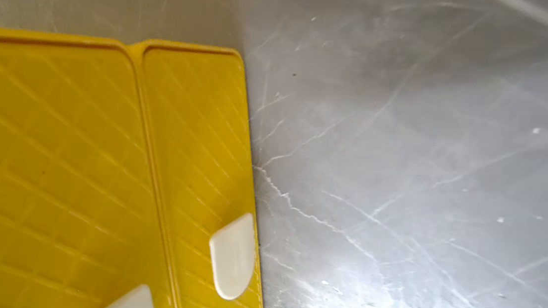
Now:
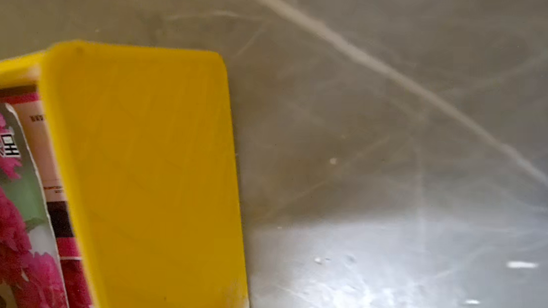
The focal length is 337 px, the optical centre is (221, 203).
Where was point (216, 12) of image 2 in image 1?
[439, 3]
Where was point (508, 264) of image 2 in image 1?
out of view
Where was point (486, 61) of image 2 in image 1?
out of view
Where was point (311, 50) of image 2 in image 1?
[532, 34]
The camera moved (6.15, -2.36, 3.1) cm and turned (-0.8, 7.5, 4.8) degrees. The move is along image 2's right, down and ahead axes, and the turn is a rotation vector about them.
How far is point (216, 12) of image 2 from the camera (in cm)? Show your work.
Match in image 1: (439, 3)
Lens distortion: small, but non-square pixels can throw off triangulation
Depth by eye ≈ 10.6 cm
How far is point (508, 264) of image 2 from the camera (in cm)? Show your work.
Match in image 1: out of view, so can't triangulate
Depth by eye ≈ 9.8 cm
